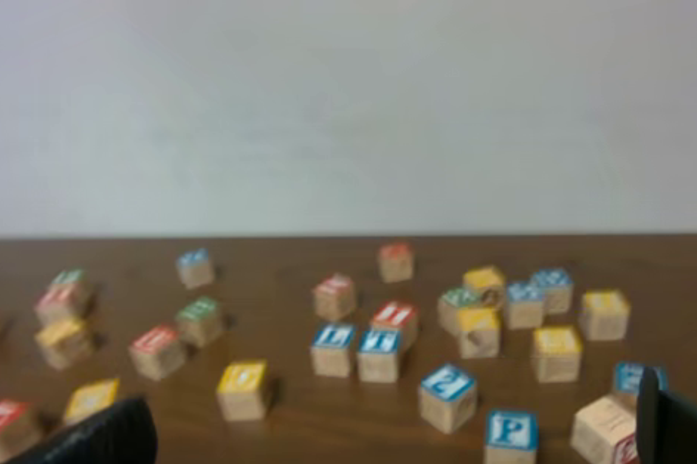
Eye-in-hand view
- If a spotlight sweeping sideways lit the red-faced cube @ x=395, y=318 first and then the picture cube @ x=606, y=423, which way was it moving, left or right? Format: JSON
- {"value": "right"}
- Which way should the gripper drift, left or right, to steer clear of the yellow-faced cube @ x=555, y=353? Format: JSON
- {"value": "left"}
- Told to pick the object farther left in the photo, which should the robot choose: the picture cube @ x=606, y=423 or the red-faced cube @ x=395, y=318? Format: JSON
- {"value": "the red-faced cube"}
